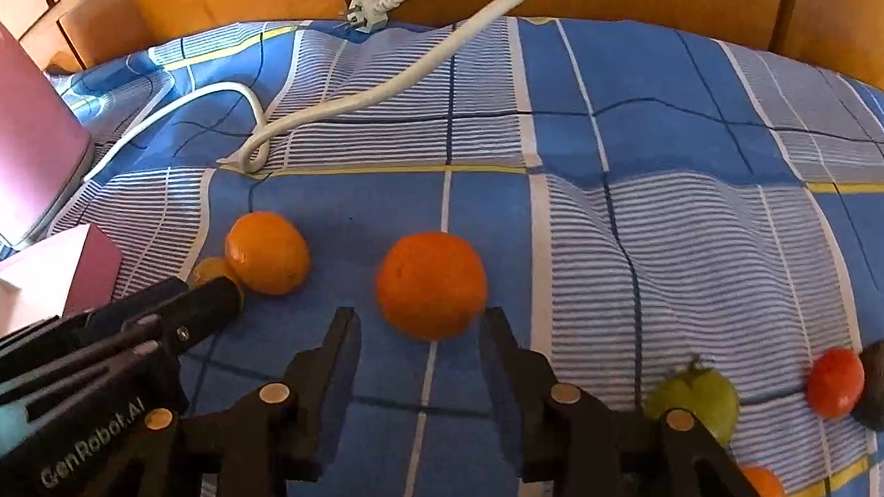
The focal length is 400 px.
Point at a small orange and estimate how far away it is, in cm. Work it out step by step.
Position in the image: (432, 284)
Edge pixels: (376, 286), (486, 286)
Span in the image = 486 - 376 = 110 px
Physical span ~ 3.7 cm
Depth = focal length * physical span / span in the image = 400 * 3.7 / 110 = 13.5 cm
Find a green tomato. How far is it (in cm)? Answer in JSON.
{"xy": [697, 388], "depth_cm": 8.8}
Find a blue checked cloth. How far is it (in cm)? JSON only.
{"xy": [658, 196], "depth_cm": 15.4}
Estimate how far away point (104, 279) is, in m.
0.167
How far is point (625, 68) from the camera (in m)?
0.211
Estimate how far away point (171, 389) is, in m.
0.068
